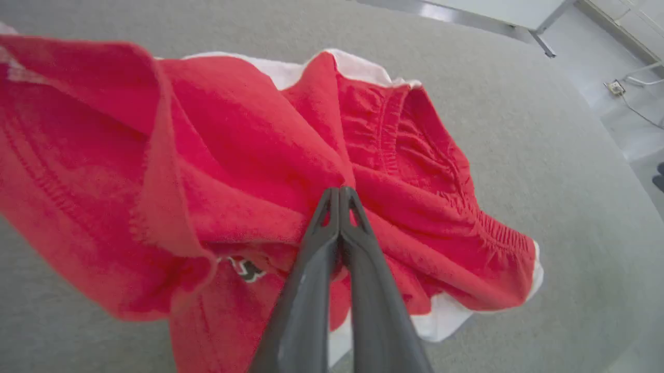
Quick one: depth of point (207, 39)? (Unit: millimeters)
200
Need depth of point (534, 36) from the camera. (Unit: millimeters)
1303
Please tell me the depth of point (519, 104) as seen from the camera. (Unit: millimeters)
311
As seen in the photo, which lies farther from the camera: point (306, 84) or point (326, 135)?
point (306, 84)
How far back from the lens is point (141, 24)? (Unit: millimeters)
188
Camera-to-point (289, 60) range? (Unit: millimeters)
215
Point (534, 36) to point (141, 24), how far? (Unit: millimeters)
1778
